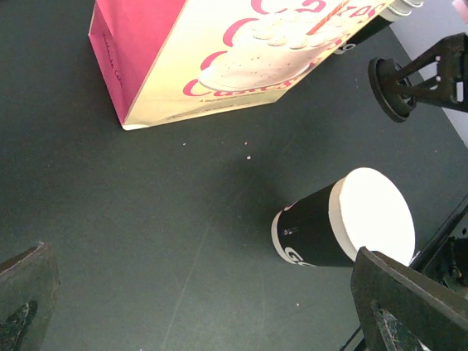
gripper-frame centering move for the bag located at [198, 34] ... 6 mm left, 50 mm up.
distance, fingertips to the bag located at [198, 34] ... 161 mm.
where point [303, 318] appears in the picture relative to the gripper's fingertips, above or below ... Below.
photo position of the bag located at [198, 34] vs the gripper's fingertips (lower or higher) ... Higher.
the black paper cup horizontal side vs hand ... Right.
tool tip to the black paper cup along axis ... 149 mm.
